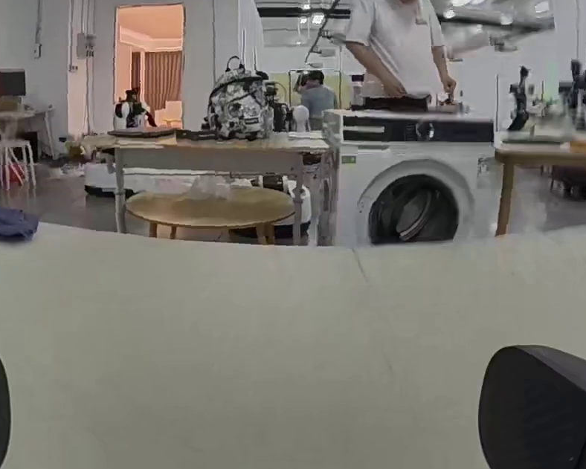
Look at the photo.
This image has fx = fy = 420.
How much distance separates the camera from pixel (300, 200)? Use feet.
Answer: 5.9 ft
How much distance separates the camera from pixel (127, 136)? Use feet.
Answer: 5.1 ft
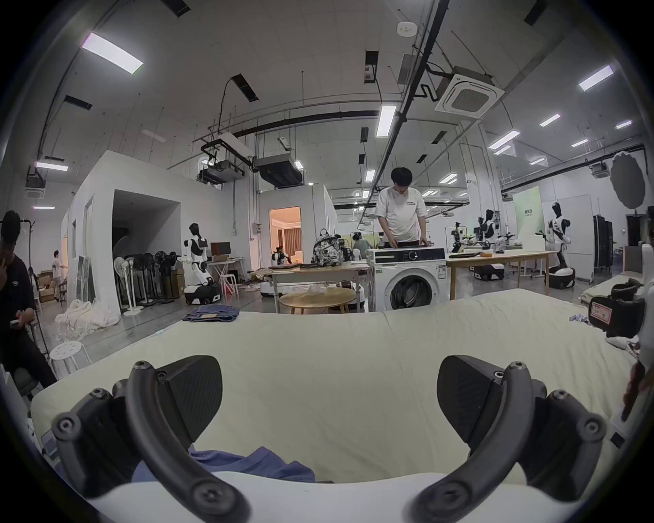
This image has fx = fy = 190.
How much distance separates the camera from pixel (276, 160)? Use feet.
Answer: 15.7 ft
How much distance separates the camera from pixel (392, 120)? Use feet.
Answer: 10.2 ft
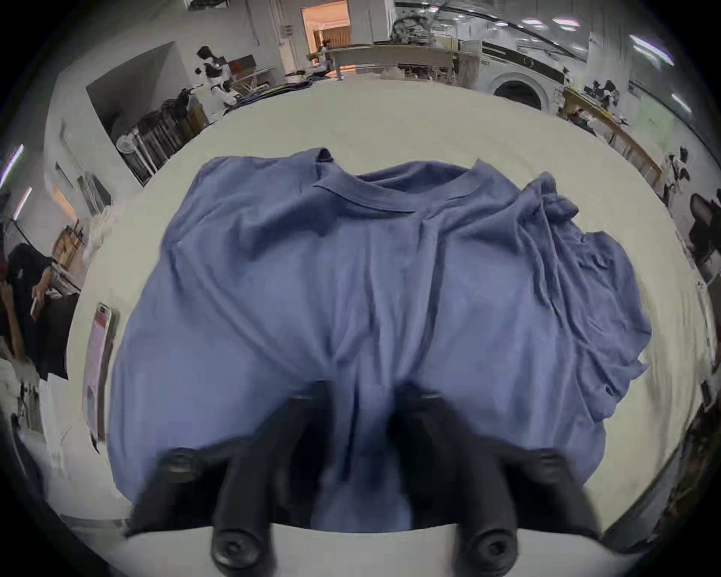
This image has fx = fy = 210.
How much distance separates the camera from pixel (515, 343)? Use feet.
Answer: 0.3 ft
How much distance separates the camera from pixel (381, 359)? Use feet.
Answer: 0.3 ft
